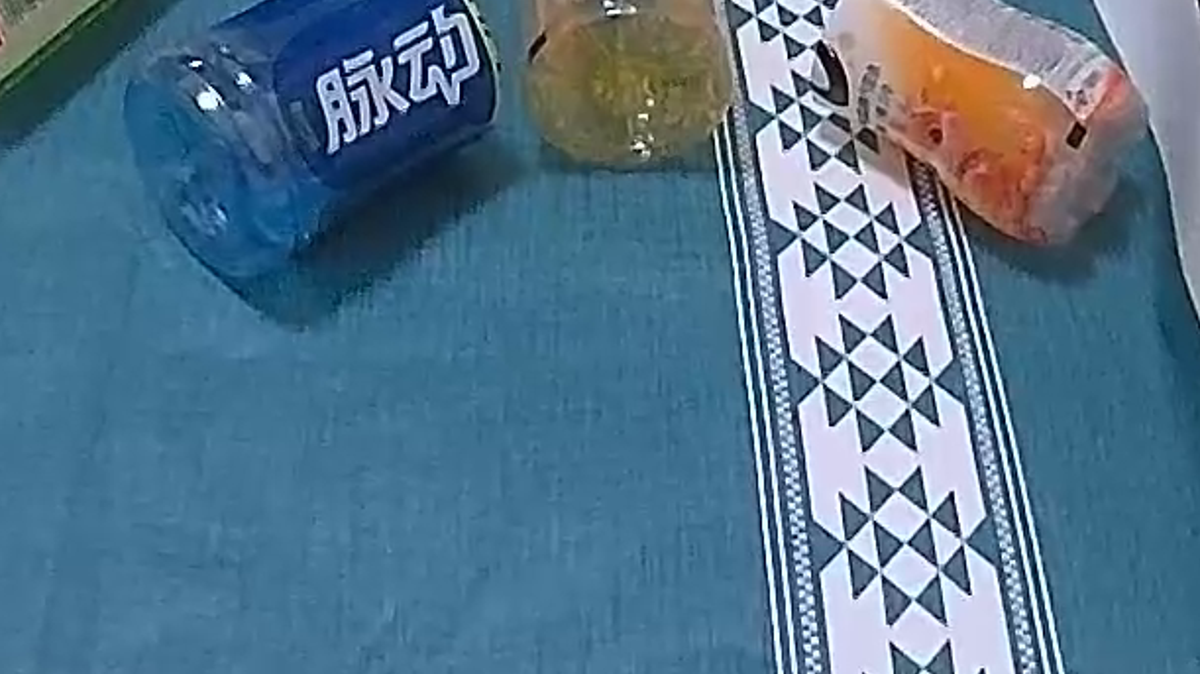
If the orange cup located at (x=990, y=111) and the yellow-orange cup located at (x=627, y=12) swapped places, on which side of the orange cup located at (x=990, y=111) would the yellow-orange cup located at (x=627, y=12) then be in the image, left or right?
Answer:
Right.
Looking through the camera, which side of the blue cup located at (x=317, y=105) does the yellow-orange cup located at (x=627, y=12) sit on, left or right?
Answer:
Right.
If paper is unrolled rightward across the image from beyond both, which of the blue cup located at (x=317, y=105) or the orange cup located at (x=990, y=111) vanishes under it first?
Answer:
The blue cup.
